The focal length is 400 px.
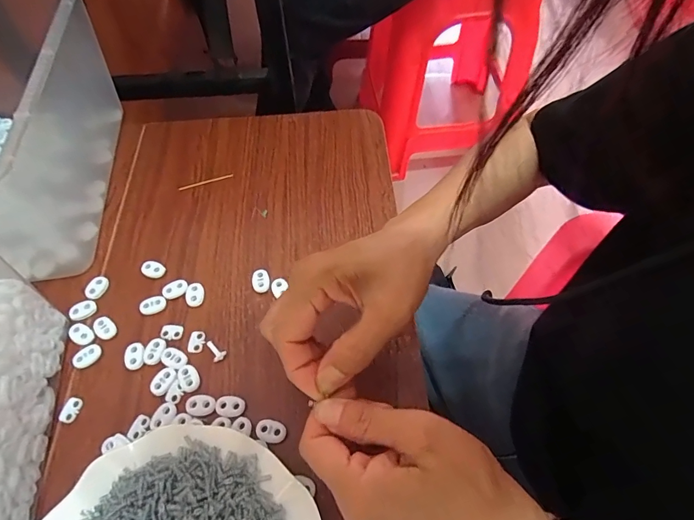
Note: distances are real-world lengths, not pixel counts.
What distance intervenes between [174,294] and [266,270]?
8.4cm

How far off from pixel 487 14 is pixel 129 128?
2.337 ft

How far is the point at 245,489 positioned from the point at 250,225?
24.0cm

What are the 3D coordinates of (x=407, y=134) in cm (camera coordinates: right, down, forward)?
(14.9, -31.4, 102.3)

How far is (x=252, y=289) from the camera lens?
14.57 inches

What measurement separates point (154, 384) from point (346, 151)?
0.31 m

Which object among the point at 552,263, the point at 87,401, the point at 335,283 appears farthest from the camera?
the point at 552,263

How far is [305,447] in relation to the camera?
0.728 ft

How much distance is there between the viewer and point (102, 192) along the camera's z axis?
1.402 ft

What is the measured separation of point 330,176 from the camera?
443mm

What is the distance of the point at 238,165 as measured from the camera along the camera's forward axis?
1.484 ft

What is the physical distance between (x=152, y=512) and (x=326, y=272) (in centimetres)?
19.6

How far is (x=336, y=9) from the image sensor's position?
0.72m

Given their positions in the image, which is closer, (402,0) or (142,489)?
(142,489)

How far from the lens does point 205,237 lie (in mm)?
406

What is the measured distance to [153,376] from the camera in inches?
12.74

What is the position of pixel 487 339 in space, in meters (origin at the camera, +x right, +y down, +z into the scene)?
(0.159, 0.091, 0.462)

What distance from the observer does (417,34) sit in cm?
84.9

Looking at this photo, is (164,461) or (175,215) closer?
(164,461)

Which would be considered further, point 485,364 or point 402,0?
point 402,0

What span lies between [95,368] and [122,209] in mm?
170

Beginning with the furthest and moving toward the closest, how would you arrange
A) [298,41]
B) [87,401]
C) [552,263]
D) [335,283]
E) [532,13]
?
[532,13], [298,41], [552,263], [87,401], [335,283]

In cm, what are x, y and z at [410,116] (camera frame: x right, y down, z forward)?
(15.5, -35.1, 99.6)
